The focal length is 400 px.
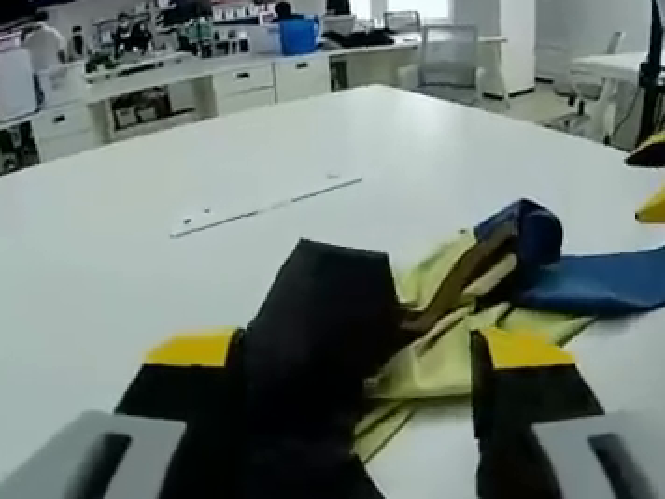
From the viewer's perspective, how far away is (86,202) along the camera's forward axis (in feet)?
1.983

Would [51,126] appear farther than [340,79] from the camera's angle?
No

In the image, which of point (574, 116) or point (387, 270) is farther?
point (574, 116)

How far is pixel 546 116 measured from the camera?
320.9 centimetres

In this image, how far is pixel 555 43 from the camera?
4.011 metres

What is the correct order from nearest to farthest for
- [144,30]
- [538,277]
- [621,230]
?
[538,277], [621,230], [144,30]

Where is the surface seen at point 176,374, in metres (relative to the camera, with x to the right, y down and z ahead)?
(-0.039, 0.033, 0.091)

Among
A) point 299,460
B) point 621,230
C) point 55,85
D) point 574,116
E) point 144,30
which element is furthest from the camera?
point 144,30

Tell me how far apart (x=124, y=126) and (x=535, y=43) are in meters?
5.283

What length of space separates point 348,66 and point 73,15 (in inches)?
182.06

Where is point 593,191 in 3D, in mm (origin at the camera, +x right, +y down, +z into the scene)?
(372, -66, 474)

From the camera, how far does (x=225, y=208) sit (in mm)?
546

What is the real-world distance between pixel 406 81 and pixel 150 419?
292.7cm

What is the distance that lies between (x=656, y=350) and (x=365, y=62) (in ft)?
11.404

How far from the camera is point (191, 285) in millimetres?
400

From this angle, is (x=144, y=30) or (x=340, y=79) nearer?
(x=340, y=79)

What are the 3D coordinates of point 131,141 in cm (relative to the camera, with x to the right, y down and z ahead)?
(-53.2, -26.0, 91.6)

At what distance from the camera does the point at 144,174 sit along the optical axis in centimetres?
69.0

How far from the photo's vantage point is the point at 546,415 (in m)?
0.069

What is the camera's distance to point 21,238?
50.6 cm

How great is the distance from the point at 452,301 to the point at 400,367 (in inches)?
2.96

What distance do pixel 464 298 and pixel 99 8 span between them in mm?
6664

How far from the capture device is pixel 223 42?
4.478 meters
